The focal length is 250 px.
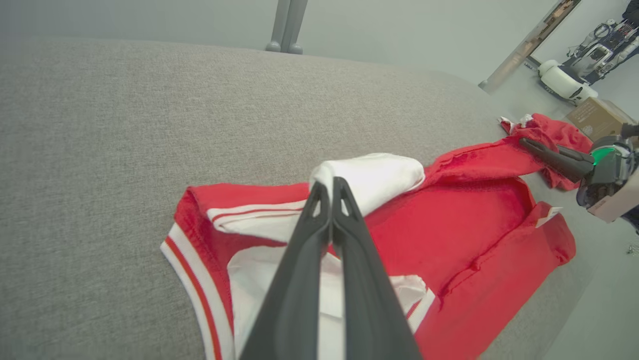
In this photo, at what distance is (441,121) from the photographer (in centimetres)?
38.7

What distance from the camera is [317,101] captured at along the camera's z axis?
0.304 meters

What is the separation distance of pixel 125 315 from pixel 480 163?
0.348m

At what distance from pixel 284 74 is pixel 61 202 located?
0.862 ft

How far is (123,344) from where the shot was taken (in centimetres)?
12.2

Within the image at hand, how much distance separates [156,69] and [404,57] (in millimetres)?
830

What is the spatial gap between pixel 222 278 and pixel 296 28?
0.664 m

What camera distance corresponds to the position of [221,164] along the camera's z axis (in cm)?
20.3

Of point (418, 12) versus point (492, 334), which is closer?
point (492, 334)

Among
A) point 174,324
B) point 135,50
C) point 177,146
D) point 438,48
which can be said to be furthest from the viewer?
point 438,48

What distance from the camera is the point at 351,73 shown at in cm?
39.7

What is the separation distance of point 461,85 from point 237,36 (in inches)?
21.58

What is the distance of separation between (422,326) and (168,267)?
18.0 centimetres

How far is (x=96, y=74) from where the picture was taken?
221mm

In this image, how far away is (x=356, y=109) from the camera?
12.63 inches

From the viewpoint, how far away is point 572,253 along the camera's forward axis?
0.299 meters

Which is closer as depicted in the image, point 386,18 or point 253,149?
point 253,149

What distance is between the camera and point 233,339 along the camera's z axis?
140 mm

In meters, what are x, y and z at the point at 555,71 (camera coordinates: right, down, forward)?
(2.659, -1.116, 2.647)

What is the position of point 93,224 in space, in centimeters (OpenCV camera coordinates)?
(-14.5, 3.5, 14.7)

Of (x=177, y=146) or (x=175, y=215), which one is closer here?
(x=175, y=215)

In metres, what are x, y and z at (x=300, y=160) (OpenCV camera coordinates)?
(-0.019, -0.009, 0.234)

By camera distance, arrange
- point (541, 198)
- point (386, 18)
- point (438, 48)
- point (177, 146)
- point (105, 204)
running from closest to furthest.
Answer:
point (105, 204) → point (177, 146) → point (541, 198) → point (386, 18) → point (438, 48)
